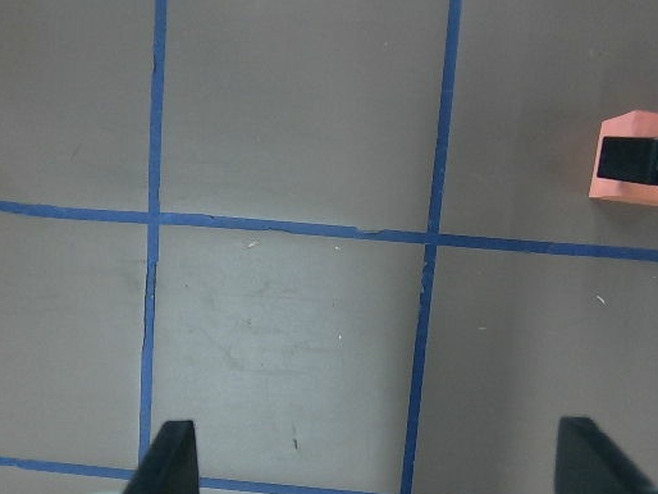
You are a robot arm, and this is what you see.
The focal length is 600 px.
The gap from the gripper tips to the orange block at <639, 123> is around 377 millimeters.
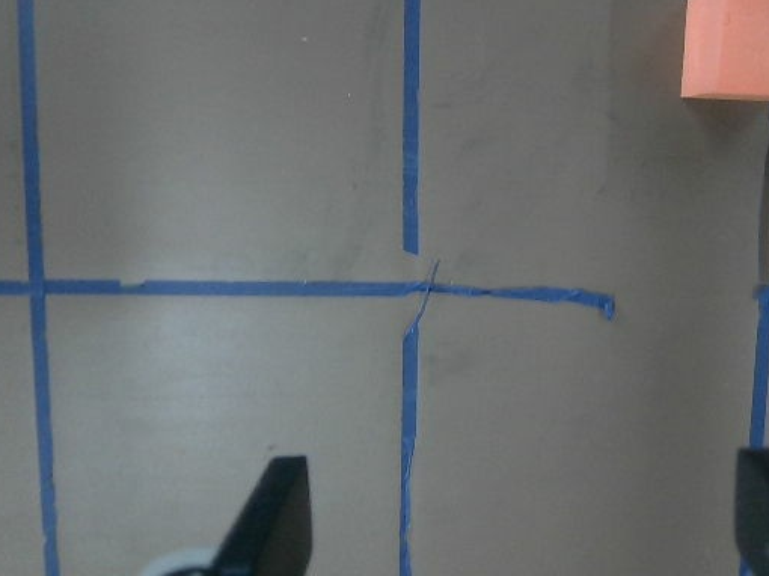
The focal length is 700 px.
The gap from the gripper tips to the orange block is around 318 millimeters.
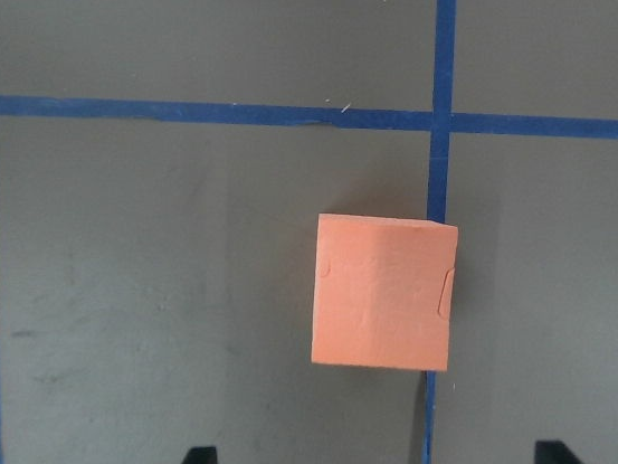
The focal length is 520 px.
The gap from the gripper tips to the orange block is around 82 millimeters.
